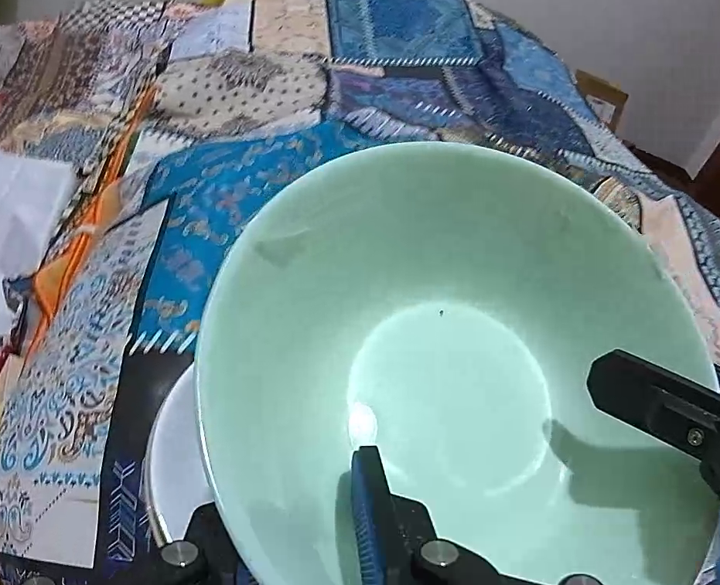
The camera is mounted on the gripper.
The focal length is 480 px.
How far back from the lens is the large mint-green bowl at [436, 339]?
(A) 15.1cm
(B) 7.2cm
(A)
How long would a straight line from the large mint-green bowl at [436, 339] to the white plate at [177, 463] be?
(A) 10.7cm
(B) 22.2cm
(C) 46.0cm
(A)
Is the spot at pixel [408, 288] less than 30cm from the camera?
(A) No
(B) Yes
(B)
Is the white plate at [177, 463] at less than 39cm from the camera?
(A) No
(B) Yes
(B)
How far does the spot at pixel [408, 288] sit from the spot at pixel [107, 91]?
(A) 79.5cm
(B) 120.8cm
(A)
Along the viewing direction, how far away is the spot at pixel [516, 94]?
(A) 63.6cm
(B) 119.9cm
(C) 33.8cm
(A)
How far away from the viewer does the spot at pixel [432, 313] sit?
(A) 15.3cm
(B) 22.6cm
(A)
